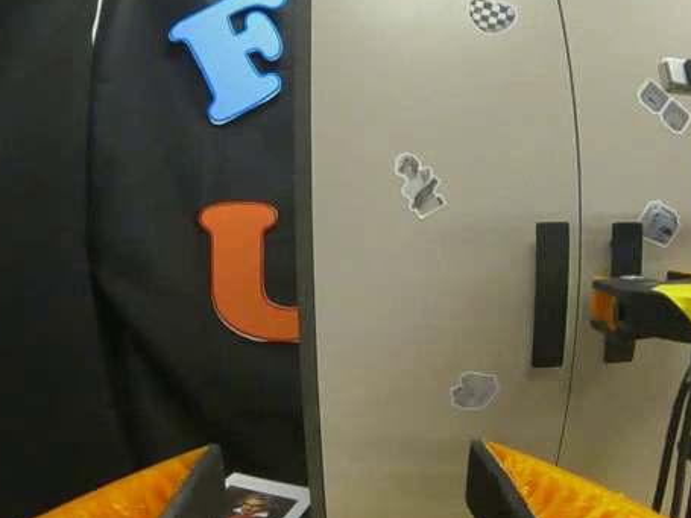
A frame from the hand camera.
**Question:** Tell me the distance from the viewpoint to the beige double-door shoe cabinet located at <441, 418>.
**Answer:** around 0.423 m

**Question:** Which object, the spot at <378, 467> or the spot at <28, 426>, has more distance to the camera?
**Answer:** the spot at <28, 426>

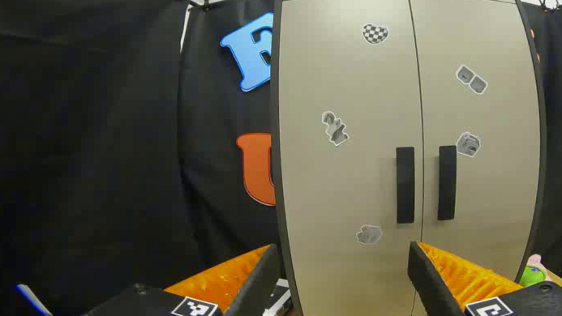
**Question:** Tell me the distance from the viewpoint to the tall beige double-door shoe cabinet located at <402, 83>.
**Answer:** around 0.362 m

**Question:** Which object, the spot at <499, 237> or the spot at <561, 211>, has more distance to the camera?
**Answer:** the spot at <561, 211>

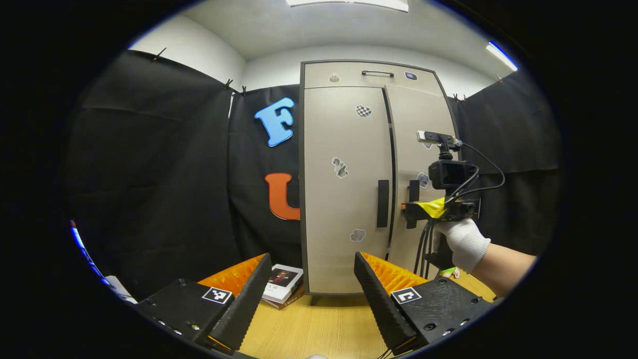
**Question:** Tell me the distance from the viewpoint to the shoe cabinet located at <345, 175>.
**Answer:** around 0.411 m

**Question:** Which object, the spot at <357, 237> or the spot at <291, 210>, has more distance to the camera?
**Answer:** the spot at <291, 210>

